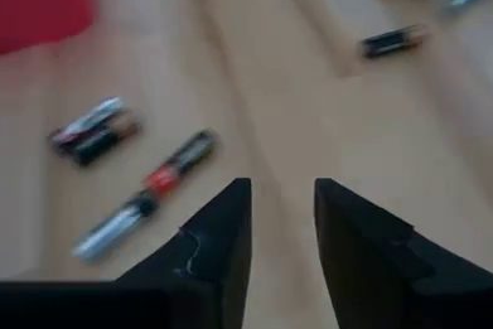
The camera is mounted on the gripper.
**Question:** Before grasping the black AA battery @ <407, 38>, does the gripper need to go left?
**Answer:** Nope

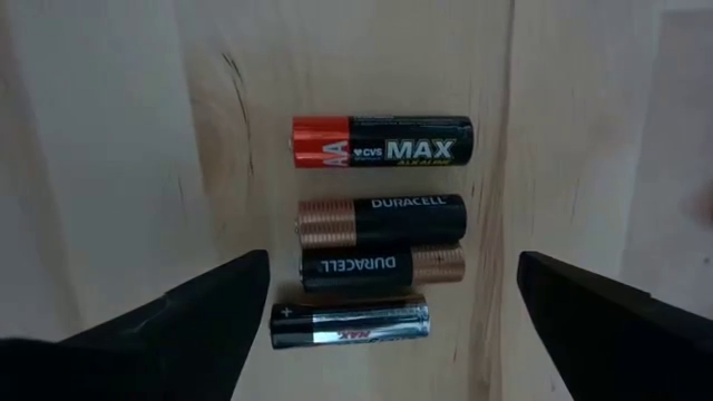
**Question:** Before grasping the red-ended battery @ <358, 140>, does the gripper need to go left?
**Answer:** Yep

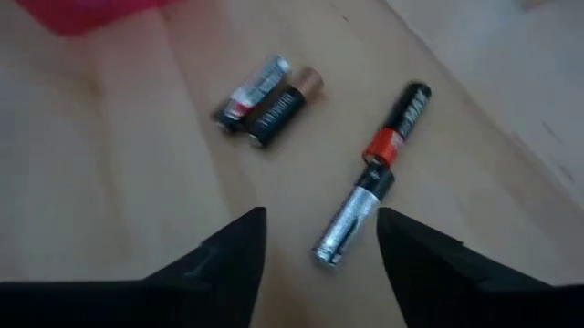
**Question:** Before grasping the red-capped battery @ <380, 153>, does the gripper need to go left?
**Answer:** Nope

